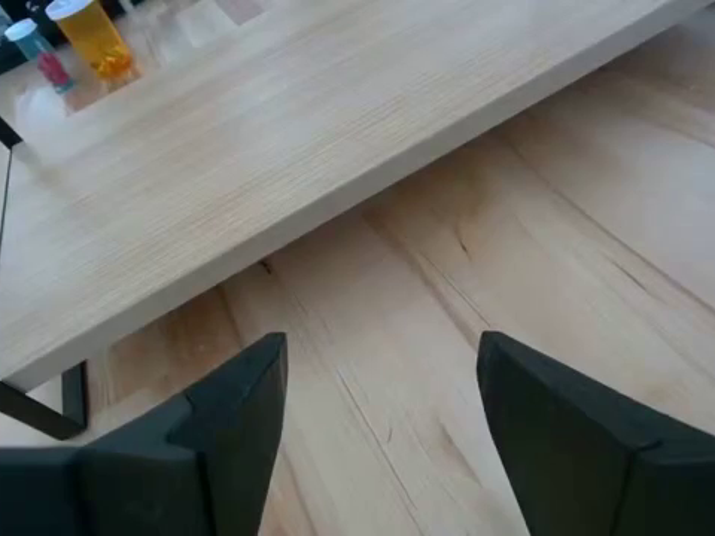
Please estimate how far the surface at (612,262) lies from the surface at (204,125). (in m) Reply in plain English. Measured point to point, the surface at (612,262) and the surface at (204,125) are 0.205 m apart.
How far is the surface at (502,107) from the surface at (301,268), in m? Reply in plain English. The distance of the surface at (502,107) from the surface at (301,268) is about 0.114 m.
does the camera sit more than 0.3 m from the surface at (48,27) Yes.
